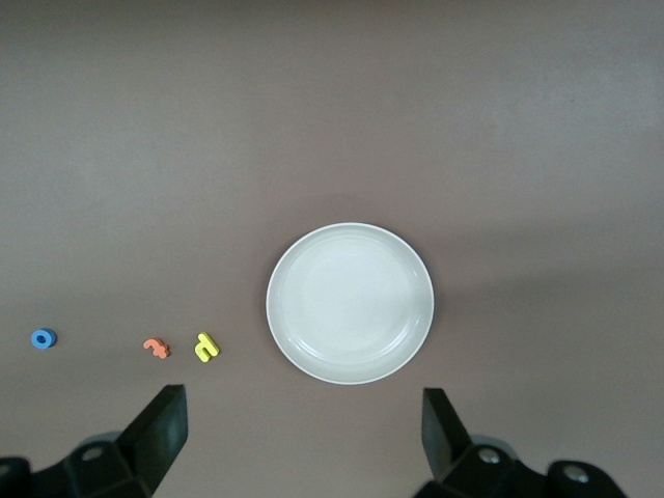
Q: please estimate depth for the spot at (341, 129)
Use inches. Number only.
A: 18.3
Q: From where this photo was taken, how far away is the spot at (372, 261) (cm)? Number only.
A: 48.5
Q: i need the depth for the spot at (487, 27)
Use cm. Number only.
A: 44.8
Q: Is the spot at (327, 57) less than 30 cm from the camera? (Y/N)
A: N.
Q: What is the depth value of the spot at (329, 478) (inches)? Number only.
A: 21.1
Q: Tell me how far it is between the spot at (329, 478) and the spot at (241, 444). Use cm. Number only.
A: 12.7
